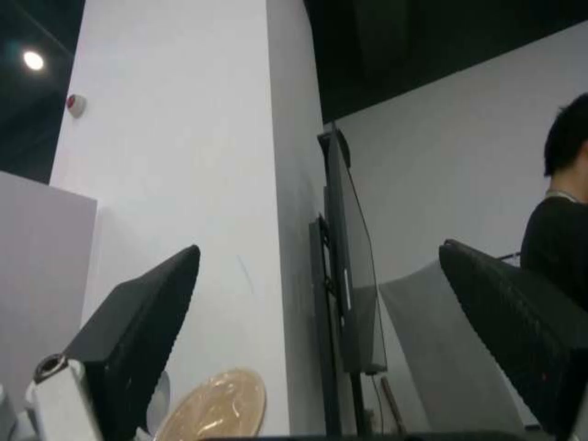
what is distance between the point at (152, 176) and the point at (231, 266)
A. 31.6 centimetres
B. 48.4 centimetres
B. 48.4 centimetres
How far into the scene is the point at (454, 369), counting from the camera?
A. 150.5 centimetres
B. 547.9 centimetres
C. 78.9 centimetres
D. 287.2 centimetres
A. 150.5 centimetres
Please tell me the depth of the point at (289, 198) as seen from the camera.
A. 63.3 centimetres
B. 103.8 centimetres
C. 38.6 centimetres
B. 103.8 centimetres
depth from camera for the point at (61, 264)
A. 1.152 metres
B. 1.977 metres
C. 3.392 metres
A. 1.152 metres
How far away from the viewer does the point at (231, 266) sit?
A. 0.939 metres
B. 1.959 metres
A. 0.939 metres
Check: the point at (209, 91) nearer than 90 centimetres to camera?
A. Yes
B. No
B. No
